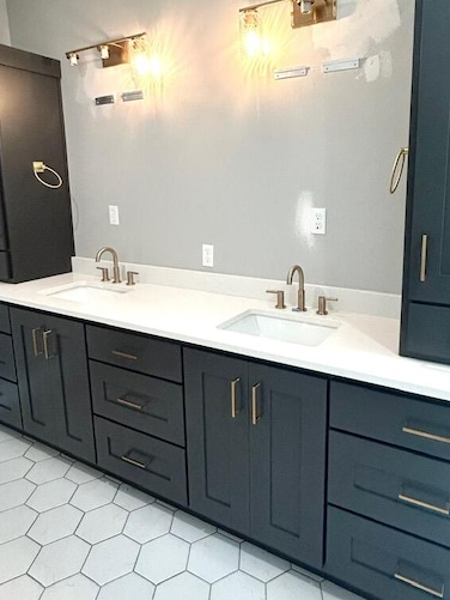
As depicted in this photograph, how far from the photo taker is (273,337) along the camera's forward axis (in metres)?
1.92

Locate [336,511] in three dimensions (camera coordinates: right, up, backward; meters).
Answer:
(0.37, -0.68, -1.44)

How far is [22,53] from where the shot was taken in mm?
2288

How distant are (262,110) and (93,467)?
1.90 metres

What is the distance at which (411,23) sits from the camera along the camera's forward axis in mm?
1401

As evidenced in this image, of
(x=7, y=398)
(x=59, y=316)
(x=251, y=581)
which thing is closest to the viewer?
(x=251, y=581)

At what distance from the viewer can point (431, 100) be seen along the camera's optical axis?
43.0 inches

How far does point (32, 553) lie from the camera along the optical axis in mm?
1842

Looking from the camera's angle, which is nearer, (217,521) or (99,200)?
(217,521)

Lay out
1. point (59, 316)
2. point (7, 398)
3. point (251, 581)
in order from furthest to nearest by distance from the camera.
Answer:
1. point (7, 398)
2. point (59, 316)
3. point (251, 581)

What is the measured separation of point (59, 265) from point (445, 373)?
2.29 metres

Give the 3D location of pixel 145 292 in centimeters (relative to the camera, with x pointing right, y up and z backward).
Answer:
(-41, 5, -227)

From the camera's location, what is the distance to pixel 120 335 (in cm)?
184

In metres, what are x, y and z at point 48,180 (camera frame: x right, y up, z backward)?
(-1.05, 0.73, -2.59)

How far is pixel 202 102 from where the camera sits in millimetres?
1990

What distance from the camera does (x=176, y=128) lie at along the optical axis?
2.12m

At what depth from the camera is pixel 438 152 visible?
1116 millimetres

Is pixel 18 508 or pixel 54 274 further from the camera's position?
pixel 54 274

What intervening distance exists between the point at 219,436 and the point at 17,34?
8.96 feet

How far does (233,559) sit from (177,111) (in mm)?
1982

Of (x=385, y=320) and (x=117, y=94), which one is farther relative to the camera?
(x=117, y=94)

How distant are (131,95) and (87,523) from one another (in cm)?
204

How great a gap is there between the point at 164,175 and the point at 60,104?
2.98 feet
